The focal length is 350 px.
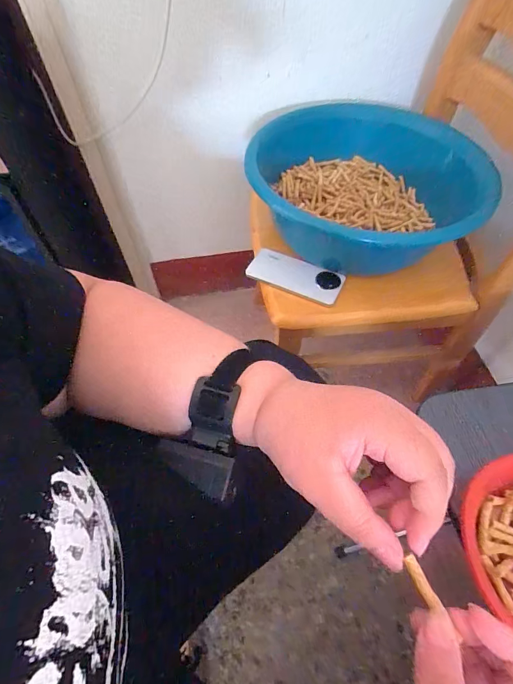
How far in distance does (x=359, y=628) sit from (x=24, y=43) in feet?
4.20

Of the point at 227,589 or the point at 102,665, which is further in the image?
the point at 227,589

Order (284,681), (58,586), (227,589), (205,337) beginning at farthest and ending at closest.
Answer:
(284,681) > (227,589) > (205,337) > (58,586)

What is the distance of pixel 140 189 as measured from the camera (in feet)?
2.95

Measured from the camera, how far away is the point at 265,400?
25.7cm

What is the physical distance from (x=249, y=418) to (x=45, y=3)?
0.80 meters

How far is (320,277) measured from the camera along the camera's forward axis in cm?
60.8

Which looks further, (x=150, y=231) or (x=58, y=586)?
(x=150, y=231)

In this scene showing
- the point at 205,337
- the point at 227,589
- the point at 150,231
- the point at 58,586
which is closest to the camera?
the point at 58,586

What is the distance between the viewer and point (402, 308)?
0.58 m

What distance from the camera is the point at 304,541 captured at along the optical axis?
740 millimetres

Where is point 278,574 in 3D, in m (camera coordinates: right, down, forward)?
(0.046, 0.477, 0.722)

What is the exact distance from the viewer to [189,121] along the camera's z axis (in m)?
0.89

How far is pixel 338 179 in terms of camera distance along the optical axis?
0.67 meters

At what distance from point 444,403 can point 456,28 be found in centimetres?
69.8

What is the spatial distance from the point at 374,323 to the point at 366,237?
0.16m

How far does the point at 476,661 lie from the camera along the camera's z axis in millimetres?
204

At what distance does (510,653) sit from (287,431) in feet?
0.51

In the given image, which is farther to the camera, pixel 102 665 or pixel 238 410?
pixel 238 410

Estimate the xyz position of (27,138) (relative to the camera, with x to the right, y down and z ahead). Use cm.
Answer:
(-52.3, -46.2, 80.0)

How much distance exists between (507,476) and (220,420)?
10.81 inches

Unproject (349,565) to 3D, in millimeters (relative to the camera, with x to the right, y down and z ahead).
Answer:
(191, 458, 719)

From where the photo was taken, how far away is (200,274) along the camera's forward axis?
107.5cm
